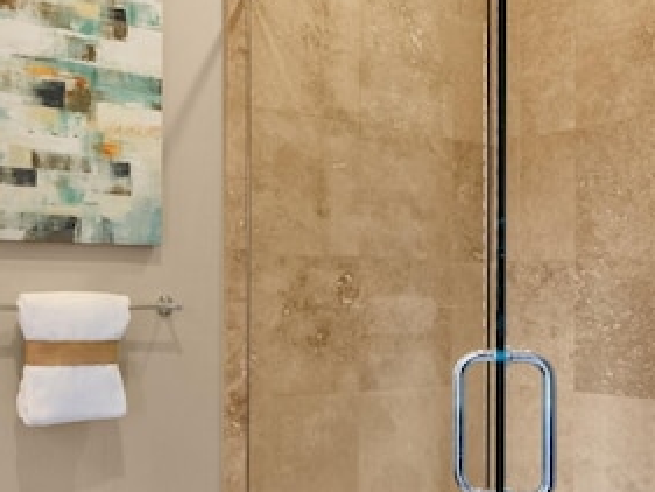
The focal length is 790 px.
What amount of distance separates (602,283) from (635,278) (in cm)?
9

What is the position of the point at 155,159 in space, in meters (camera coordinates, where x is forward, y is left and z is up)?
(1.97, 0.44, 0.22)

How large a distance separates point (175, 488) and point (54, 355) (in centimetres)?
54

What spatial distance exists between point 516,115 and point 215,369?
1.15 m

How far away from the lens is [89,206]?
1.84m

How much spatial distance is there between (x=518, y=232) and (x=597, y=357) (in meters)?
0.45

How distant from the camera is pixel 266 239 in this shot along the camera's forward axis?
2.14m

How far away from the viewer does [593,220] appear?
102 inches

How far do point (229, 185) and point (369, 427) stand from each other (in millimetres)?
731

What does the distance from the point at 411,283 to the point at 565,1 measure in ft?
4.01

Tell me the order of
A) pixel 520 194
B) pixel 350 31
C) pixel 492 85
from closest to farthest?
1. pixel 492 85
2. pixel 350 31
3. pixel 520 194

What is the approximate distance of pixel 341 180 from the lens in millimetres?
2039

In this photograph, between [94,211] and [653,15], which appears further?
[653,15]

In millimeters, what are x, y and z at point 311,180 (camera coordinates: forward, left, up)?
(2082, 50, 166)

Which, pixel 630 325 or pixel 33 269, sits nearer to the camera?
pixel 33 269

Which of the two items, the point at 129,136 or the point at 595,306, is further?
the point at 595,306

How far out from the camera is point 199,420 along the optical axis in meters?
2.05

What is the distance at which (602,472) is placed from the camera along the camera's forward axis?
252cm

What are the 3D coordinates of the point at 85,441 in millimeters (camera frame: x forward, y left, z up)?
(1834, 587, -476)

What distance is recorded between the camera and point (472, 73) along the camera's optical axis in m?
1.76

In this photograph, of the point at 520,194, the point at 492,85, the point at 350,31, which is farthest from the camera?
the point at 520,194

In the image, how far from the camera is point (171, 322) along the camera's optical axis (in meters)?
2.01

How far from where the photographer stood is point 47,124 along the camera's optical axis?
5.85 ft
